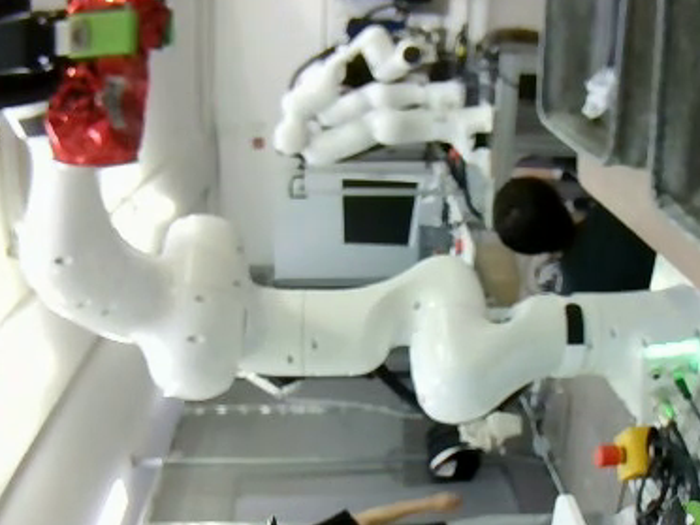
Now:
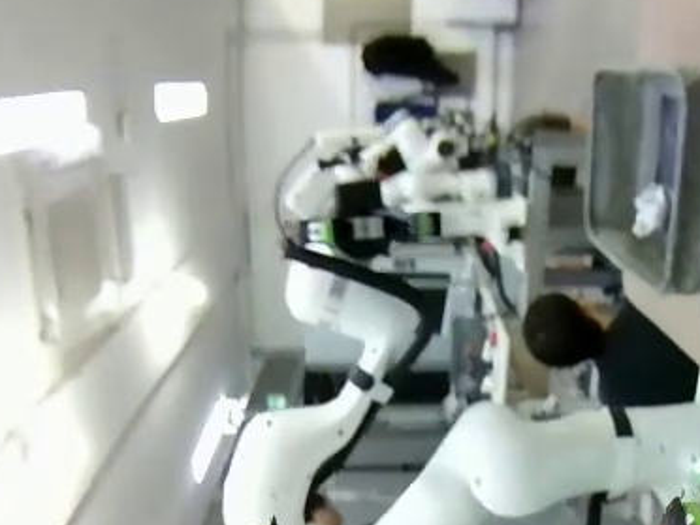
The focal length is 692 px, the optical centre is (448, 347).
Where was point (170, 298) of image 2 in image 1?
[138, 213]
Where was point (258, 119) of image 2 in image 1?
[229, 36]
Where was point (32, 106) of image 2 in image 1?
hidden
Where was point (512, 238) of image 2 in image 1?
[478, 144]
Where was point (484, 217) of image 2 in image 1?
[450, 123]
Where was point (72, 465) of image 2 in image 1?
[40, 381]
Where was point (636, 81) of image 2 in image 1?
out of view
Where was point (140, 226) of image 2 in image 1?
hidden
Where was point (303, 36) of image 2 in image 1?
out of view
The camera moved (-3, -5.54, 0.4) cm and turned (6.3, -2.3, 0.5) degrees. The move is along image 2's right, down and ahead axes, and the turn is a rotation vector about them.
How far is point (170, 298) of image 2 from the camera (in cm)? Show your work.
Match in image 1: (138, 213)
Lens distortion: too large to triangulate
Estimated depth: about 377.3 cm
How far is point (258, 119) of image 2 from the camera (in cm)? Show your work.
Match in image 1: (229, 36)
Lens distortion: too large to triangulate
Estimated depth: about 503.4 cm
